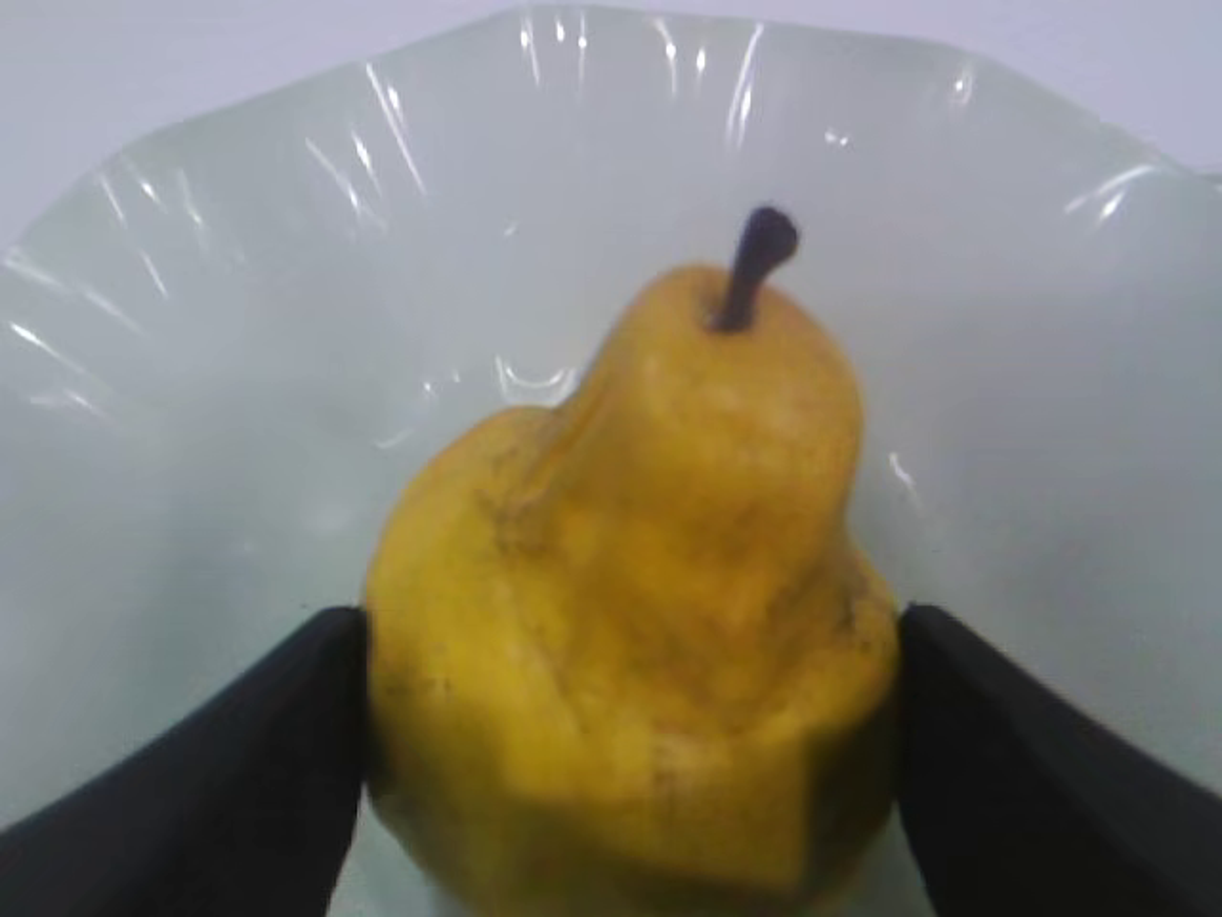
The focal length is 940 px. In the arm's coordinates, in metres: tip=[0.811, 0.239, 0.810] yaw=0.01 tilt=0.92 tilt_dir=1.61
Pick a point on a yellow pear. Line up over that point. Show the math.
Yellow pear: at (631, 633)
Spot straight below the gripper: (630, 674)
Error right in the image ≈ 0.001 m
Error up in the image ≈ -0.006 m (as if seen from straight overhead; perspective puts the point's pixel above the landing spot)
Image right, in the arm's axes = (cos(yaw), sin(yaw)) = (cos(0.01), sin(0.01)) = (1.000, 0.010)
Image up, in the arm's axes = (-sin(yaw), cos(yaw)) = (-0.010, 1.000)
Move = error right · image right + error up · image up = 0.001 · (1.000, 0.010) + (-0.006) · (-0.010, 1.000) = (0.001, -0.006) m
Target = tip + move = (0.811, 0.239) + (0.001, -0.006) = (0.812, 0.233) m
Distance to move = √(0.001² + (-0.006)²) = 0.006 m
Lined up already (within 0.02 m)? 0.006 < 0.02, so yes
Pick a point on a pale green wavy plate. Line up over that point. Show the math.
Pale green wavy plate: at (231, 344)
Spot straight below the gripper: (630, 674)
Error right in the image ≈ -0.067 m
Error up in the image ≈ 0.061 m
Image right, in the arm's axes = (cos(yaw), sin(yaw)) = (cos(0.01), sin(0.01)) = (1.000, 0.010)
Image up, in the arm's axes = (-sin(yaw), cos(yaw)) = (-0.010, 1.000)
Move = error right · image right + error up · image up = -0.067 · (1.000, 0.010) + 0.061 · (-0.010, 1.000) = (-0.068, 0.060) m
Target = tip + move = (0.811, 0.239) + (-0.068, 0.060) = (0.743, 0.299) m
Distance to move = √((-0.068)² + 0.060²) = 0.091 m
Lined up already (within 0.02 m)? 0.091 ≥ 0.02, so no
